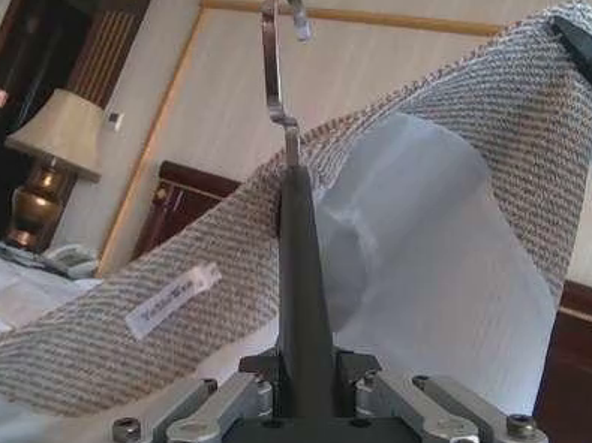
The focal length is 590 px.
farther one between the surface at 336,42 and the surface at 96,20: The surface at 96,20
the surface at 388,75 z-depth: 2.27 m
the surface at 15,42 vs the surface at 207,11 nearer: The surface at 207,11
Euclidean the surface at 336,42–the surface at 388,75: 0.29 m
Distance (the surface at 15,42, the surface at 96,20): 0.79 m
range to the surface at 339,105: 2.33 m
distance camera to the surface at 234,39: 2.65 m
